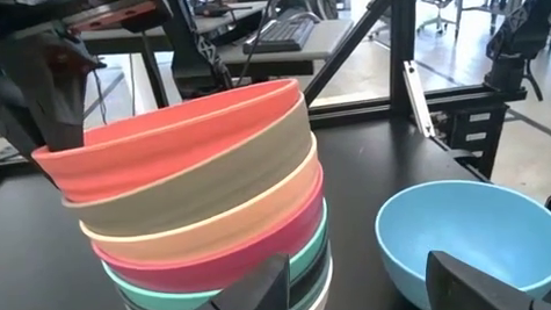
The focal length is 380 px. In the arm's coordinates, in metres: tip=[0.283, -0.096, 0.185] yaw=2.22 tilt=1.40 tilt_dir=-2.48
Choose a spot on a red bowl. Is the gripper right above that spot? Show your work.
Red bowl: at (212, 272)
Spot straight below the gripper: below the image
Error right in the image ~ -0.071 m
Error up in the image ~ 0.062 m
Image right, in the arm's axes = (cos(yaw), sin(yaw)) = (cos(2.22), sin(2.22)) = (-0.605, 0.797)
Image up, in the arm's axes = (-sin(yaw), cos(yaw)) = (-0.797, -0.605)
Move = error right * image right + error up * image up = -0.071 * (-0.605, 0.797) + 0.062 * (-0.797, -0.605) = (-0.006, -0.094) m
Target = tip + move = (0.283, -0.096) + (-0.006, -0.094) = (0.277, -0.190) m
Length of the move = sqrt((-0.006)**2 + (-0.094)**2) = 0.094 m
Lined up (within 0.02 m)? 0.094 >= 0.02, so no
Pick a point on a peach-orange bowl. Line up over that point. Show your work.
Peach-orange bowl: at (138, 150)
Spot straight below the gripper: below the image
Error right in the image ~ -0.092 m
Error up in the image ~ 0.069 m
Image right, in the arm's axes = (cos(yaw), sin(yaw)) = (cos(2.22), sin(2.22)) = (-0.605, 0.797)
Image up, in the arm's axes = (-sin(yaw), cos(yaw)) = (-0.797, -0.605)
Move = error right * image right + error up * image up = -0.092 * (-0.605, 0.797) + 0.069 * (-0.797, -0.605) = (0.001, -0.115) m
Target = tip + move = (0.283, -0.096) + (0.001, -0.115) = (0.284, -0.211) m
Length of the move = sqrt(0.001**2 + (-0.115)**2) = 0.115 m
Lined up already (within 0.02 m)? 0.115 >= 0.02, so no
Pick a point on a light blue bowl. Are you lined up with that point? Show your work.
Light blue bowl: at (473, 220)
Spot straight below the gripper: below the image
Error right in the image ~ 0.125 m
Error up in the image ~ 0.224 m
Image right, in the arm's axes = (cos(yaw), sin(yaw)) = (cos(2.22), sin(2.22)) = (-0.605, 0.797)
Image up, in the arm's axes = (-sin(yaw), cos(yaw)) = (-0.797, -0.605)
Move = error right * image right + error up * image up = 0.125 * (-0.605, 0.797) + 0.224 * (-0.797, -0.605) = (-0.254, -0.036) m
Target = tip + move = (0.283, -0.096) + (-0.254, -0.036) = (0.029, -0.132) m
Length of the move = sqrt((-0.254)**2 + (-0.036)**2) = 0.257 m
Lined up (within 0.02 m)? 0.257 >= 0.02, so no
